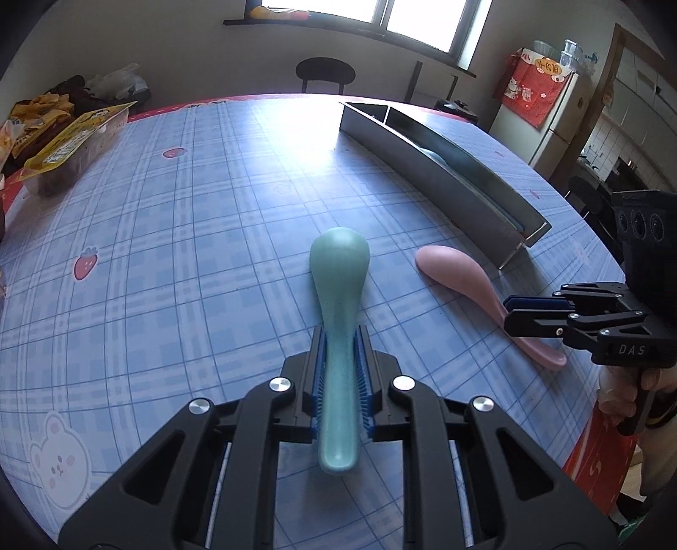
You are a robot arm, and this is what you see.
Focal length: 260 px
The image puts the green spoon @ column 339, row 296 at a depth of 5.3 in.
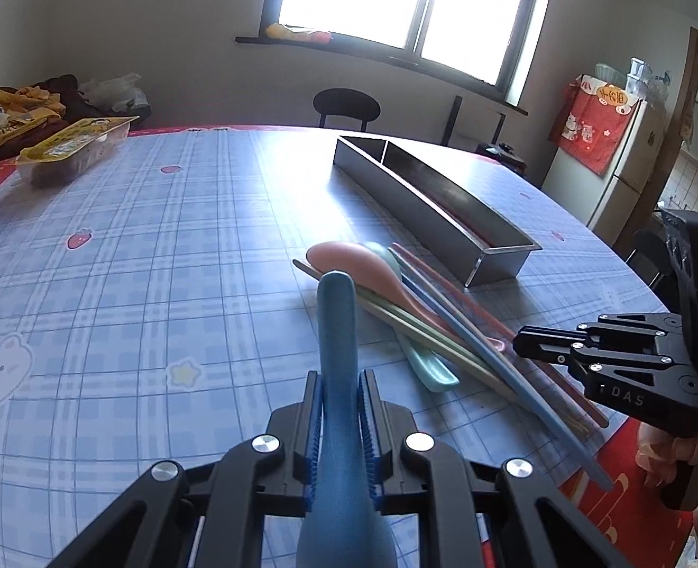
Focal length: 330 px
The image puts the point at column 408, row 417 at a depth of 3.5 in.
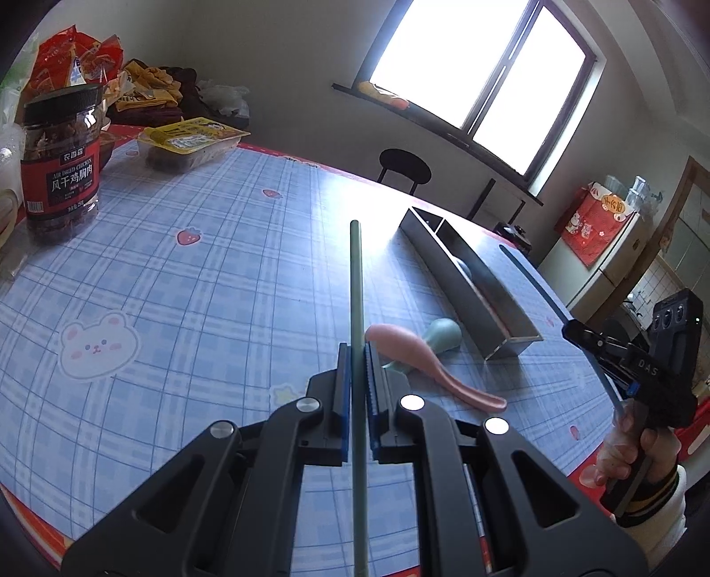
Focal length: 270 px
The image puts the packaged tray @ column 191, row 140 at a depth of 11.9 in.
